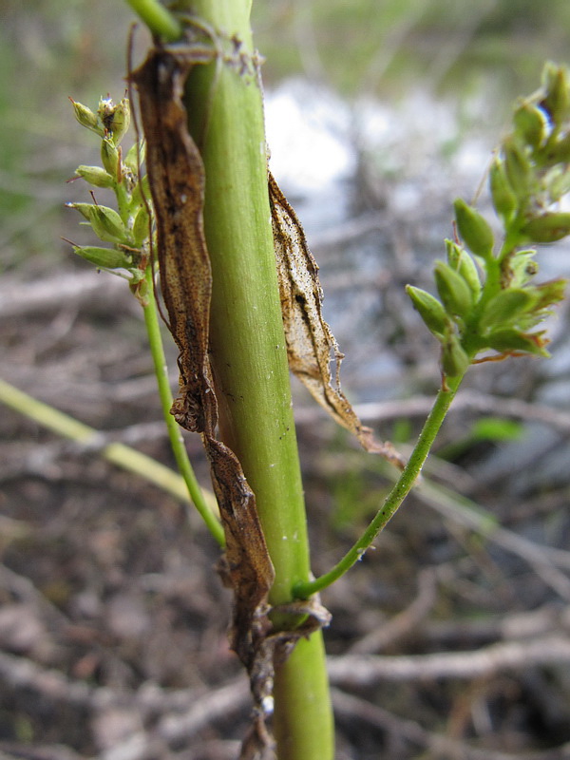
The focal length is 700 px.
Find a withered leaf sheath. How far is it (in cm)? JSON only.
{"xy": [194, 328], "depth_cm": 7.1}
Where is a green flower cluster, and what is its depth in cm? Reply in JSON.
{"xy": [125, 195], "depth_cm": 7.9}
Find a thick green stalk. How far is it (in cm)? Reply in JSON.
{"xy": [393, 495], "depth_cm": 7.5}
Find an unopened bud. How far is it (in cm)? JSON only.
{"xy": [518, 342], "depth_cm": 6.4}
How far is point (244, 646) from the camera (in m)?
0.09
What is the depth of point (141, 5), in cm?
5.7
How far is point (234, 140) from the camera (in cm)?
6.5
